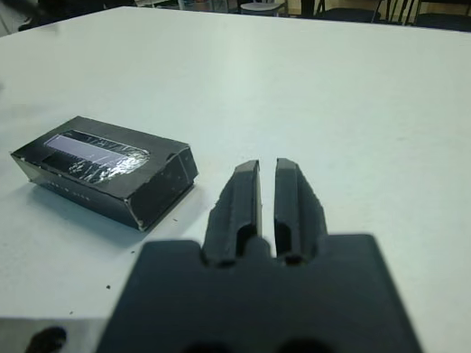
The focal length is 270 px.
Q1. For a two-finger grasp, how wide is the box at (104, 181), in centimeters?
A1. About 6.2 cm across.

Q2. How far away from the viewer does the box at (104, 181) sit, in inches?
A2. The camera is 6.1 in from the box at (104, 181).

